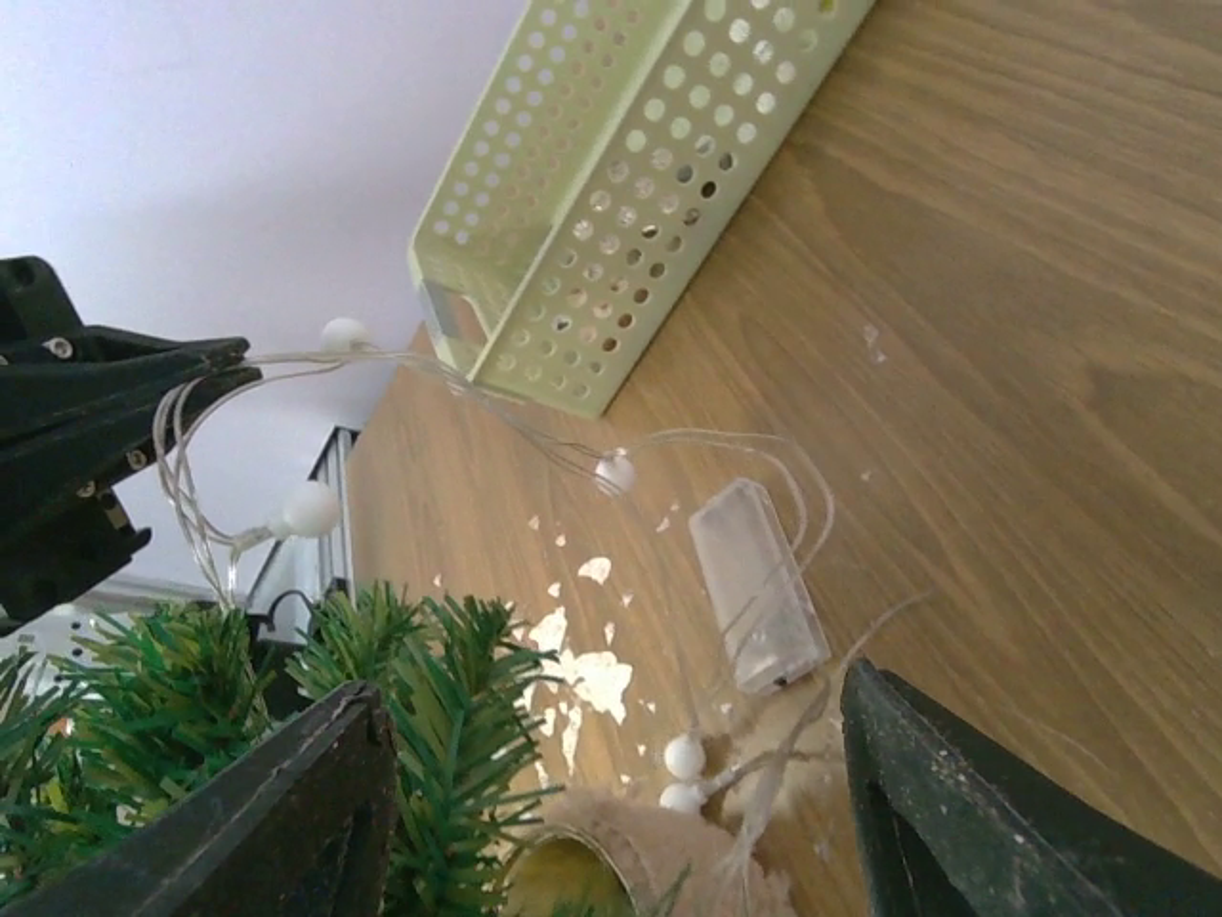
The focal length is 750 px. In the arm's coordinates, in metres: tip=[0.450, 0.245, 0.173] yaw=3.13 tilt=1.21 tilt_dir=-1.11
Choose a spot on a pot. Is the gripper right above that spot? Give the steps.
Pot: pixel (573, 870)
Going straight down, the gripper lands at: (1103, 798)
Gap right in the image ≈ -0.138 m
Gap up in the image ≈ -0.013 m
Image right, in the arm's axes = (cos(yaw), sin(yaw)) = (cos(3.13), sin(3.13)) = (-1.000, 0.012)
Image up, in the arm's axes = (-sin(yaw), cos(yaw)) = (-0.012, -1.000)
Move = gap right * image right + gap up * image up = -0.138 * (-1.000, 0.012) + (-0.013) * (-0.012, -1.000) = (0.138, 0.011) m
Target = tip + move = (0.450, 0.245) + (0.138, 0.011) = (0.588, 0.256) m
Distance to move = sqrt(0.138^2 + 0.011^2) = 0.138 m
Lined up (within 0.02 m)? 0.138 >= 0.02, so no
